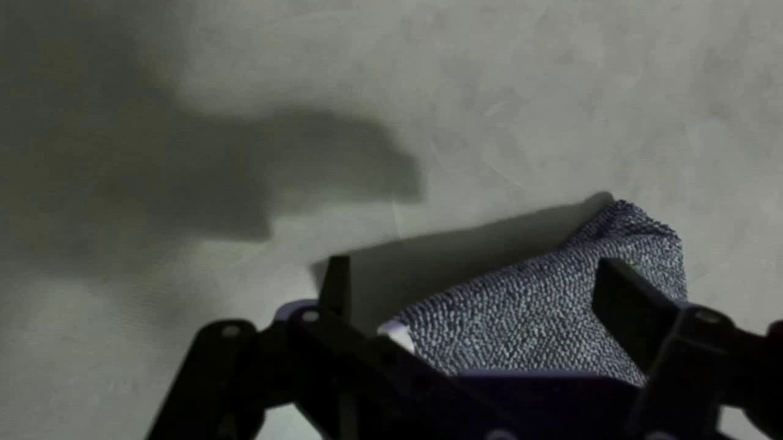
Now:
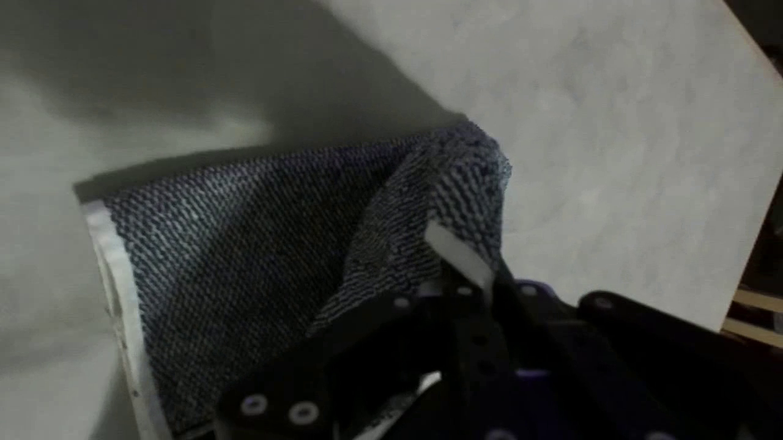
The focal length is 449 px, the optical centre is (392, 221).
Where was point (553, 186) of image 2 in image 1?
[728, 213]
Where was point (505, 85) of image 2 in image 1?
[653, 142]
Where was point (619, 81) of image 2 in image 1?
[762, 79]
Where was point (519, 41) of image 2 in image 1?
[654, 94]
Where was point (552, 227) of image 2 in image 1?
[739, 253]
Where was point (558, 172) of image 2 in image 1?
[729, 197]
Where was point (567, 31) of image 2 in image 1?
[697, 60]
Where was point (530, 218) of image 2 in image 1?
[714, 255]
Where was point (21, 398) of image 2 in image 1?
out of view
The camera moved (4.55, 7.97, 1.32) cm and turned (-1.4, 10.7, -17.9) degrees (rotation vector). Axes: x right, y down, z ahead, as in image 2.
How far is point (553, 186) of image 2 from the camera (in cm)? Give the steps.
Match in image 1: (728, 213)
Lens distortion: small
With the camera's turn undone = (728, 213) rotated by (1.4, -10.7, 17.9) degrees = (602, 284)
Parallax in y = 284 - 186 = 98 px
Pixels from centre = 284 - 221 = 63 px
Depth = (focal length · move down - pixels from centre · move ahead) / parallax = (449 · 7.97 - 63 · 1.32) / 98 = (3578.53 - 83.16) / 98 = 3495.37 / 98 = 35.7 cm
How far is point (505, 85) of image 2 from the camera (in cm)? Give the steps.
Match in image 1: (653, 142)
Lens distortion: small
With the camera's turn undone = (653, 142) rotated by (1.4, -10.7, 17.9) degrees = (564, 203)
Parallax in y = 203 - 85 = 118 px
Pixels from centre = 203 - 221 = -18 px
Depth = (focal length · move down - pixels from centre · move ahead) / parallax = (449 · 7.97 - (-18) · 1.32) / 118 = (3578.53 - (-23.76)) / 118 = 3602.29 / 118 = 30.5 cm
